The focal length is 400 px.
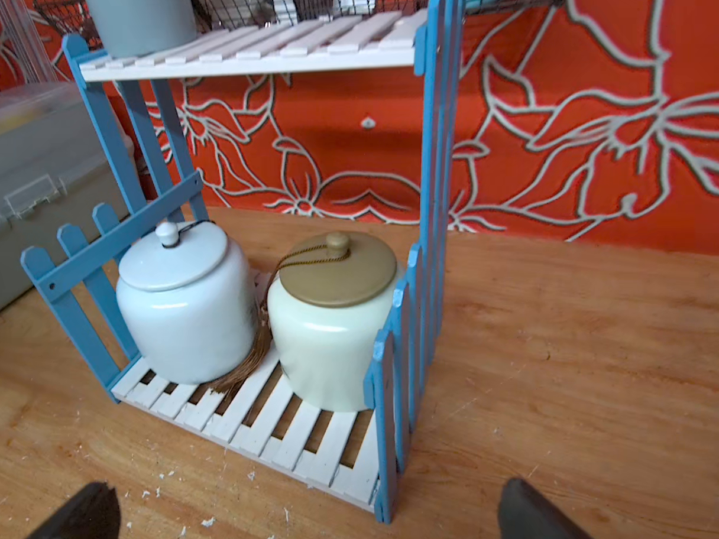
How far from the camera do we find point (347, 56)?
0.775 ft

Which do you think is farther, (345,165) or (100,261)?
(345,165)

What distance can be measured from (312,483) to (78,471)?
8.53 inches

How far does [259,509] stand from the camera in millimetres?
301

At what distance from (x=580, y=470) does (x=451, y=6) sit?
318mm

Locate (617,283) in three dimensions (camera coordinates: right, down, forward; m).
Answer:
(0.284, 0.016, 0.491)

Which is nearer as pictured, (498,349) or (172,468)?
(172,468)

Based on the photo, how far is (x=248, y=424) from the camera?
1.165ft

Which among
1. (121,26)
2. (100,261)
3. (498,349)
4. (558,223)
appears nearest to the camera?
(121,26)

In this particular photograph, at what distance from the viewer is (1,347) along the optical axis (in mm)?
447

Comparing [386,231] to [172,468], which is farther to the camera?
[386,231]

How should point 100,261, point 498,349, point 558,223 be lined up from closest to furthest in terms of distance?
1. point 100,261
2. point 498,349
3. point 558,223

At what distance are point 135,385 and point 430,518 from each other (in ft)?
0.969

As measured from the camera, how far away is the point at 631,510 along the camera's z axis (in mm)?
305

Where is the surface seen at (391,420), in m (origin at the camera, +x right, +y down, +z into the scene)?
(0.017, 0.085, 0.243)

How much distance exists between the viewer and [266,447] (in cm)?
32.6

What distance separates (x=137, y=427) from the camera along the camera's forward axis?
0.359m

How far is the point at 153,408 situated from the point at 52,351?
200 mm

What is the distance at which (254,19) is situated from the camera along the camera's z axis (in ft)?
1.321

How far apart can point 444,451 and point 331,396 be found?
101mm

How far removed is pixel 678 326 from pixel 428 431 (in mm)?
275

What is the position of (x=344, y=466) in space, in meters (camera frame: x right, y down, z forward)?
(-0.014, 0.145, 0.313)

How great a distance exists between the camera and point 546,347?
0.422 m
